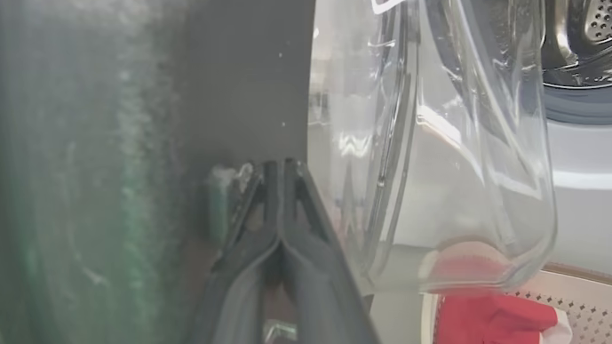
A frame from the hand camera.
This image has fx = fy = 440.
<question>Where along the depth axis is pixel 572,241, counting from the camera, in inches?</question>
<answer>23.5 in</answer>
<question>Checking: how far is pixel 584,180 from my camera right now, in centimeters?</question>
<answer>54.9 cm</answer>
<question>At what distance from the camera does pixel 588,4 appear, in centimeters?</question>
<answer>47.5 cm</answer>
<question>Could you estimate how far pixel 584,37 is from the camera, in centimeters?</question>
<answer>49.5 cm</answer>
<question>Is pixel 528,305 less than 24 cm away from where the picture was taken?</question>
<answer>nope</answer>
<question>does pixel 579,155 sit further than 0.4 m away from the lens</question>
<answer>yep</answer>
